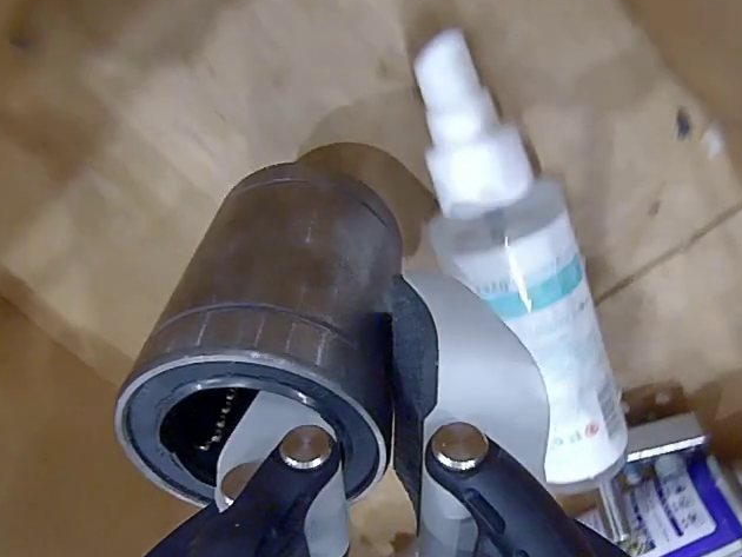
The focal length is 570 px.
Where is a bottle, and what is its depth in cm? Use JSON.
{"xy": [501, 236], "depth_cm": 14.6}
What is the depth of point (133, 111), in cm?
17.3
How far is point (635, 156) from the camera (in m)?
0.169
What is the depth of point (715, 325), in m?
0.194
